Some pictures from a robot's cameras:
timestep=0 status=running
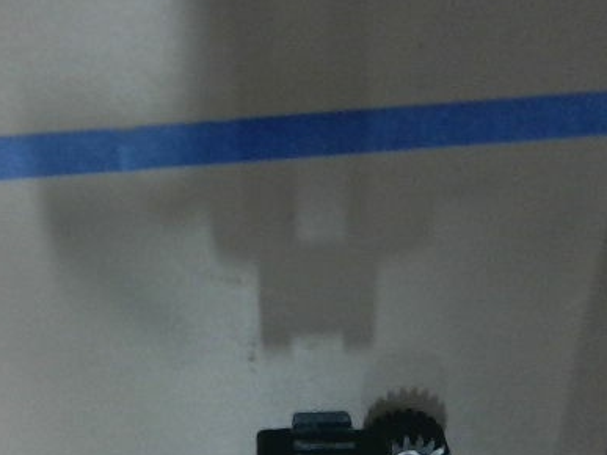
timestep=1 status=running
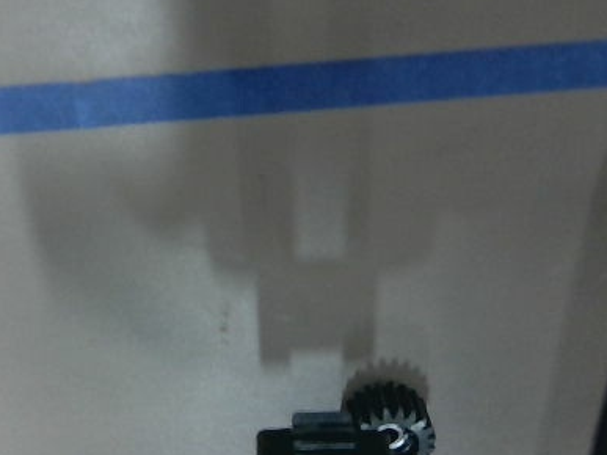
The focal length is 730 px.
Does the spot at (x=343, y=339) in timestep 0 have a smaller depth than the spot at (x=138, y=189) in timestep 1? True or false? False.
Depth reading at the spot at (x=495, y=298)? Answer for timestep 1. 18.0 cm.
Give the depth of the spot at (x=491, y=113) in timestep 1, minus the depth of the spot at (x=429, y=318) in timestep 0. -2.7 cm.
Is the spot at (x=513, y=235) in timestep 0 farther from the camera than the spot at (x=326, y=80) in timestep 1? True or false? True.
